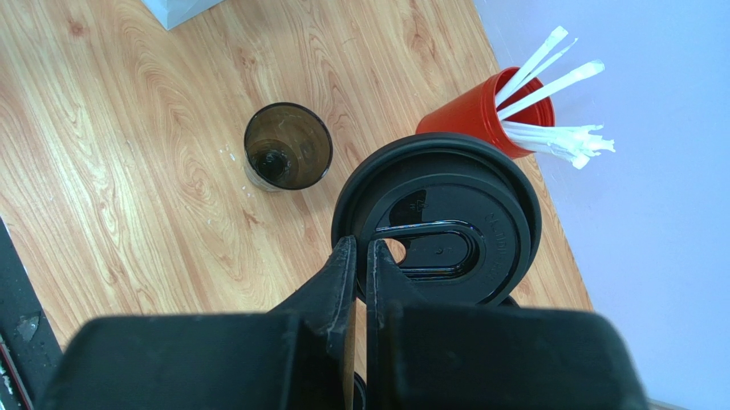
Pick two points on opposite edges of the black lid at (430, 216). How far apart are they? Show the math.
Physical size ≈ 8.6 cm
Endpoints: (335, 212), (540, 221)
Size in the image = √((540 − 335)² + (221 − 212)²) = 205 px
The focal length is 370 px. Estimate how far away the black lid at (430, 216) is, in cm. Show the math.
Depth = focal length × physical size / size in the image = 370 × 8.6 / 205 = 15.5 cm
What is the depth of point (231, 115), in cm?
43.3
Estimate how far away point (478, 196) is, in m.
0.143
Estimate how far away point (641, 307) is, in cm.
59.5
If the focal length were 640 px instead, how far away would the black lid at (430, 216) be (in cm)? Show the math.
Depth = focal length × physical size / size in the image = 640 × 8.6 / 205 = 26.8 cm
